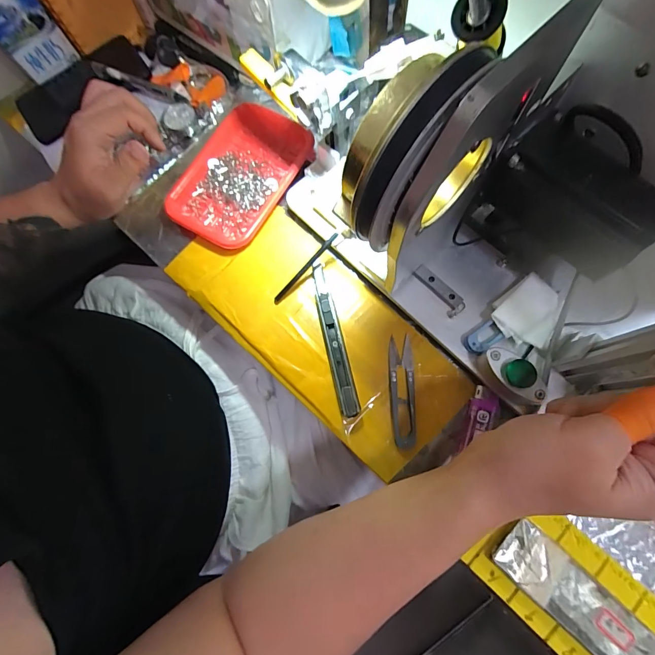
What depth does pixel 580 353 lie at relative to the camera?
0.882 ft

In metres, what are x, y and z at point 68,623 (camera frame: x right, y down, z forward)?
(-0.157, 0.180, 0.209)

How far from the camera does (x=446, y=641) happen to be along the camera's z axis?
0.934m

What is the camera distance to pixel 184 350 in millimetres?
409

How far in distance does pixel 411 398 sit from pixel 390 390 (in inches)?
0.81

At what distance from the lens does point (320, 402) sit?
1.058 feet

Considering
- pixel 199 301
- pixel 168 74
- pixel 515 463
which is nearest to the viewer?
pixel 515 463

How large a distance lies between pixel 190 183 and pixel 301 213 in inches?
5.36

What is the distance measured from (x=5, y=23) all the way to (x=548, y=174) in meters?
0.588

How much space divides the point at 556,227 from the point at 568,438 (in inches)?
6.60

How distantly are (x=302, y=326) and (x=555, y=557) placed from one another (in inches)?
11.11

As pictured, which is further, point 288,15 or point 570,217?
point 288,15

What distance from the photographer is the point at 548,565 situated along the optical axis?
259 mm

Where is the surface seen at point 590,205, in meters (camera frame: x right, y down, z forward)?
(0.182, -0.084, 0.236)

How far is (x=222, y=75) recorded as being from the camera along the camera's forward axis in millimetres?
464

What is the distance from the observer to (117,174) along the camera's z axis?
13.74 inches

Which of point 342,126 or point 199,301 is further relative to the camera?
point 199,301

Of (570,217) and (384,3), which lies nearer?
(570,217)

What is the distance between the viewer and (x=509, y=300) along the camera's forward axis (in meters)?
0.308

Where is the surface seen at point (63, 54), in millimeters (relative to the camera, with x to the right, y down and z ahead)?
(-343, -354, 458)

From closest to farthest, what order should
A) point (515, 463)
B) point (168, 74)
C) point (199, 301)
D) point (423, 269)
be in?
point (515, 463)
point (423, 269)
point (199, 301)
point (168, 74)

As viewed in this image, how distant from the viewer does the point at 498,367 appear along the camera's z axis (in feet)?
0.941

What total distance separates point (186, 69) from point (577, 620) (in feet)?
2.257
